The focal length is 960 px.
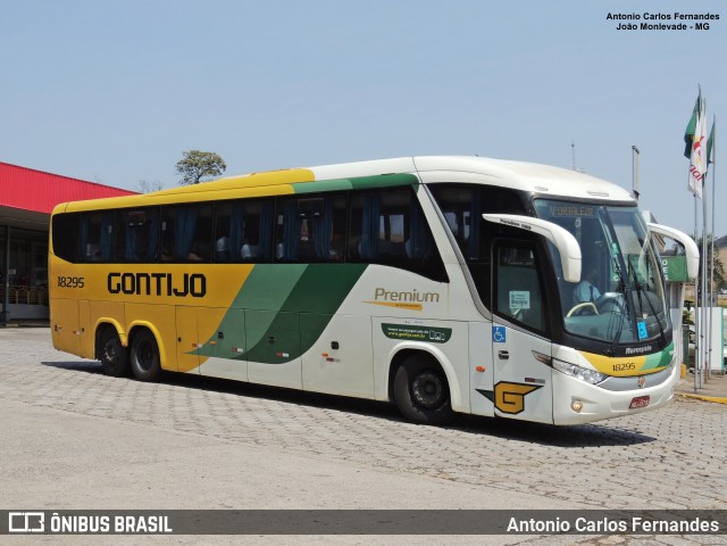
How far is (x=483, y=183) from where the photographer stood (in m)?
12.0

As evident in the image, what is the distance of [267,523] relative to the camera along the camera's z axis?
694cm

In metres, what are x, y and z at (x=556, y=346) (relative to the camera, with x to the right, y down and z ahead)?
(2.25, 0.86, 11.22)

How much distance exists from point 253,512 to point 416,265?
604cm

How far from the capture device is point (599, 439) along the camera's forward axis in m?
12.3

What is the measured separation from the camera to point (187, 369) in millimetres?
16781

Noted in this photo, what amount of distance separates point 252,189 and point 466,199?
4489 mm

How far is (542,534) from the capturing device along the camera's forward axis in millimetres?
6996

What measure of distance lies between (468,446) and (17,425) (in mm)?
5251

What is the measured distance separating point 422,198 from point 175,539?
7.16 meters

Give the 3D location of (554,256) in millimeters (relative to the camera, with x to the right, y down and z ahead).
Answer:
(2250, -194, 11281)

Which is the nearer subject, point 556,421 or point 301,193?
point 556,421

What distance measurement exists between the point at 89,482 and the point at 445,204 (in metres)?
6.12

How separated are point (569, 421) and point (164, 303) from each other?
8.53m

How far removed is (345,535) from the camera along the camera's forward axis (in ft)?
22.0

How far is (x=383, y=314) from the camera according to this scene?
1329 centimetres

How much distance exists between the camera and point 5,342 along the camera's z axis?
92.6 ft

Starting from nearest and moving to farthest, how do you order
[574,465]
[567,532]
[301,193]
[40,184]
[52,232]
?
1. [567,532]
2. [574,465]
3. [301,193]
4. [52,232]
5. [40,184]

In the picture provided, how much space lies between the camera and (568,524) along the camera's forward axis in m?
7.27

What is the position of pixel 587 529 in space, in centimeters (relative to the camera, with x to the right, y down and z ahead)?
(168, 191, 717)

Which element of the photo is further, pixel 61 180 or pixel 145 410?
pixel 61 180

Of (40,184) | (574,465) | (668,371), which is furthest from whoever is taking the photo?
(40,184)

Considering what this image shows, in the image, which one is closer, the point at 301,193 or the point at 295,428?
the point at 295,428
